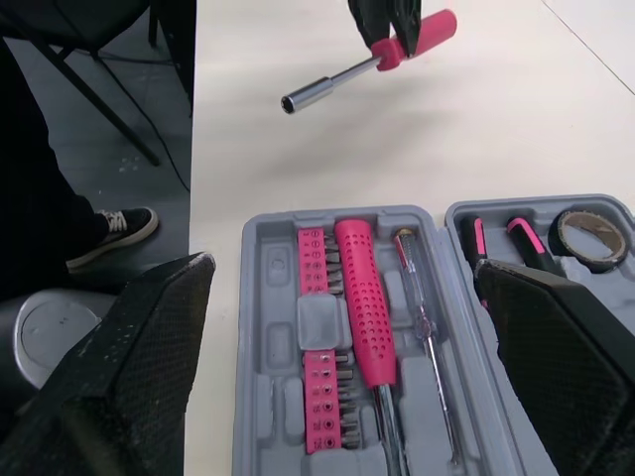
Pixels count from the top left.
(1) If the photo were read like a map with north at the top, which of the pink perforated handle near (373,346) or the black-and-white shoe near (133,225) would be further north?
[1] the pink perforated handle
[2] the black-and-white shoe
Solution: [2] the black-and-white shoe
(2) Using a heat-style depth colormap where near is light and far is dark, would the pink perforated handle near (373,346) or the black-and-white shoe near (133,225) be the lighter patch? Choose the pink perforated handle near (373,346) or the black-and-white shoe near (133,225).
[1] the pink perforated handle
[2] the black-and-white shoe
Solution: [1] the pink perforated handle
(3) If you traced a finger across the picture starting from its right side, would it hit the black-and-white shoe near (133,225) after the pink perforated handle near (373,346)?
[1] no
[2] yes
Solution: [2] yes
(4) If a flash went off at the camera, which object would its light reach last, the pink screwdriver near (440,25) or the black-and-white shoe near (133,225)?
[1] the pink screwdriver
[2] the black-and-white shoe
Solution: [2] the black-and-white shoe
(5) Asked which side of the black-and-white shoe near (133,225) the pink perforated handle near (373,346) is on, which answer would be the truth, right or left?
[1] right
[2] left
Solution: [1] right
